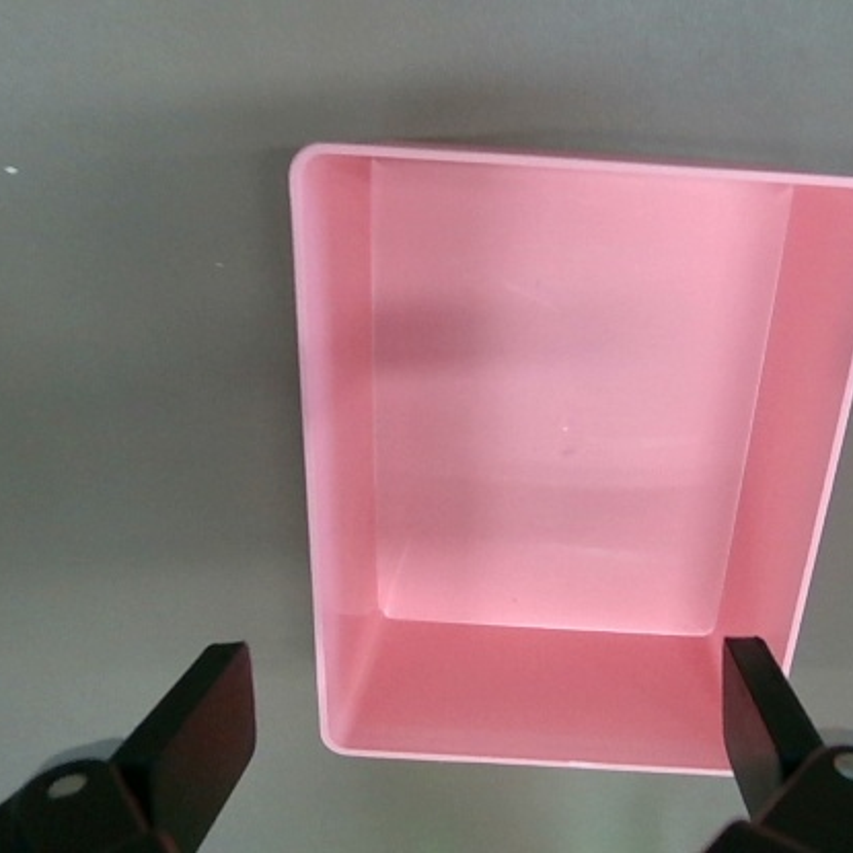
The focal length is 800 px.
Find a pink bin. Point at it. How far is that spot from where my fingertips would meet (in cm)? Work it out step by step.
Where the fingertips would meet: pixel (488, 652), depth: about 16.4 cm
Pink bin: pixel (580, 364), depth: about 44.6 cm
Ahead = object depth - fingertip depth = 44.6 - 16.4 = 28.2 cm
Right of the fingertips: about 3.3 cm
Down from the fingertips: about -5.9 cm
Total distance = sqrt(ahead^2 + right^2 + down^2) = sqrt(28.2^2 + 3.3^2 + (-5.9)^2) = 29.0 cm
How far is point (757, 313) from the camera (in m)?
0.433
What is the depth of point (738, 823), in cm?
8.7
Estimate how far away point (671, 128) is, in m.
0.399
